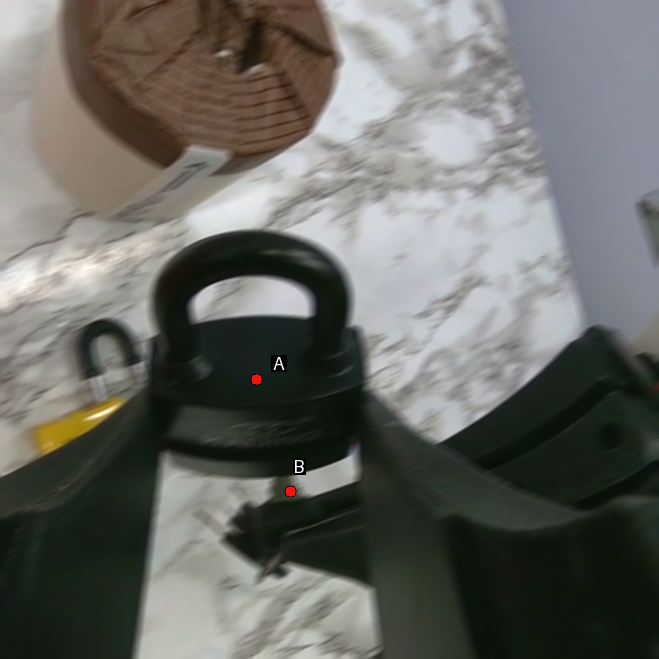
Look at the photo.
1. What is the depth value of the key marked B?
18.3 cm
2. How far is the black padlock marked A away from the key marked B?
7.1 cm
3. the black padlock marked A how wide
5.4 cm
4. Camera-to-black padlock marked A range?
12.8 cm
